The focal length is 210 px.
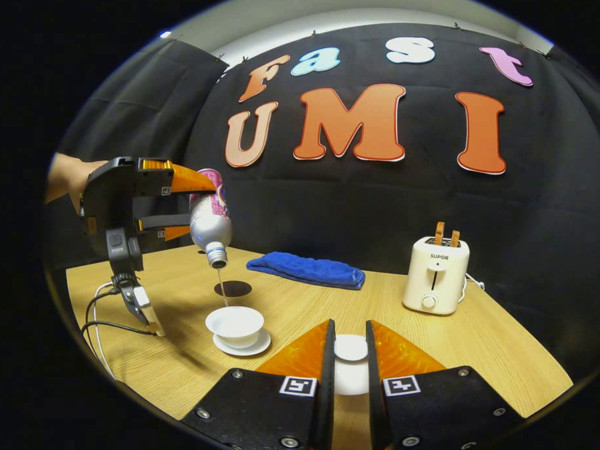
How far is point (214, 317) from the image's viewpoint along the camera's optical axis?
263 mm

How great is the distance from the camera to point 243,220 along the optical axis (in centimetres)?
86.9

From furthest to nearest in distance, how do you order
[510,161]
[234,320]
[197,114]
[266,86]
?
[197,114] → [266,86] → [510,161] → [234,320]

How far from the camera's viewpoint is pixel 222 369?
8.14 inches

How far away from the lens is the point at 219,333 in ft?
0.74

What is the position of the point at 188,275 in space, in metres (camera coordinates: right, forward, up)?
(-0.358, 0.566, -0.167)

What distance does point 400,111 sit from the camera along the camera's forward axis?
0.48 m

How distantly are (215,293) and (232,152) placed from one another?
2.358 feet

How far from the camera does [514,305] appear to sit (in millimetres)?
322

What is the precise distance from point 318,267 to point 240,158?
634mm

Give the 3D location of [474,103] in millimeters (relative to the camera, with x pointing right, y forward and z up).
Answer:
(457, 329, 412)

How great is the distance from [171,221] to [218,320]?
184 millimetres

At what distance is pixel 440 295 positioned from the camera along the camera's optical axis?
309mm

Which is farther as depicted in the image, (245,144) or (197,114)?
(197,114)

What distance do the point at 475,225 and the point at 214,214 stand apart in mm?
610

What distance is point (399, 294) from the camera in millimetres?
460

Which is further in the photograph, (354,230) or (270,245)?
(270,245)

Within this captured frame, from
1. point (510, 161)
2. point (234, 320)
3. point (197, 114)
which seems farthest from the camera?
point (197, 114)

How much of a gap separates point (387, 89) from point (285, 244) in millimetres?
716

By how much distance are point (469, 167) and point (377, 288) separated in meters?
0.46

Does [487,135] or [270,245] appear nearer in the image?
[487,135]

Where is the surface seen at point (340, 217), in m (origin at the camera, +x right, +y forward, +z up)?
(0.128, 0.650, 0.026)

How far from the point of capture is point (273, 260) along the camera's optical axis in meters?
0.66
